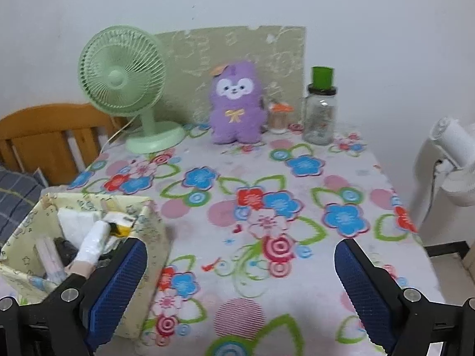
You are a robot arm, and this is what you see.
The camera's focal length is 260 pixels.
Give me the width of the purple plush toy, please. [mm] 129 mm
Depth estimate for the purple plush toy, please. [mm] 602 mm
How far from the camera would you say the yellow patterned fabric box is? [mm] 268 mm
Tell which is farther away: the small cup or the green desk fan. the small cup
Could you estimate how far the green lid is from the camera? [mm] 530 mm
